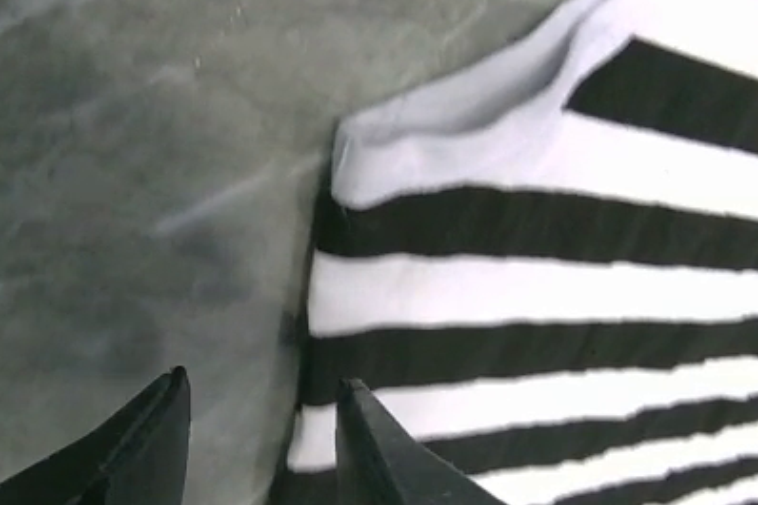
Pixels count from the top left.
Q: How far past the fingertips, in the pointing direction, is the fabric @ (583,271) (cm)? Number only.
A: 6
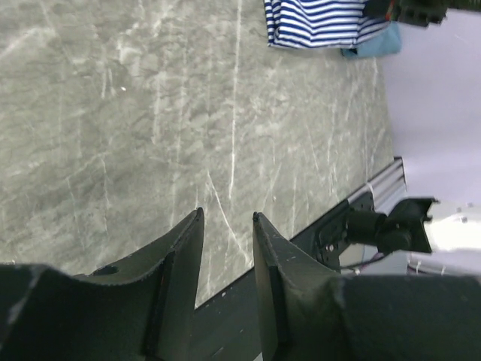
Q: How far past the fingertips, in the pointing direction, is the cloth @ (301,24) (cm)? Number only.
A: 36
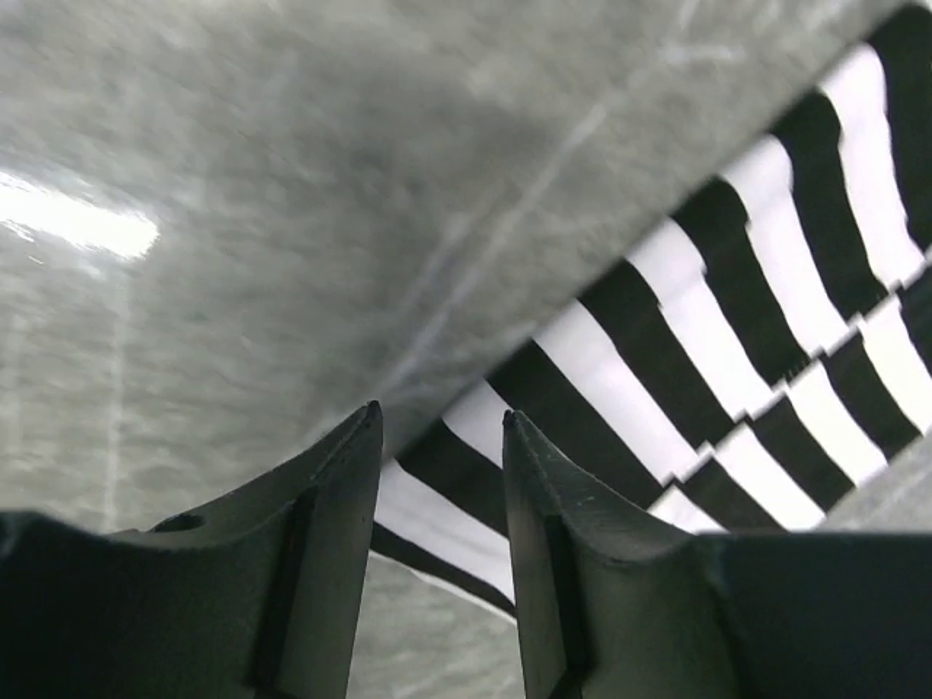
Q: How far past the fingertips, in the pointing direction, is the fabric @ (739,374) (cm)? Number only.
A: 5
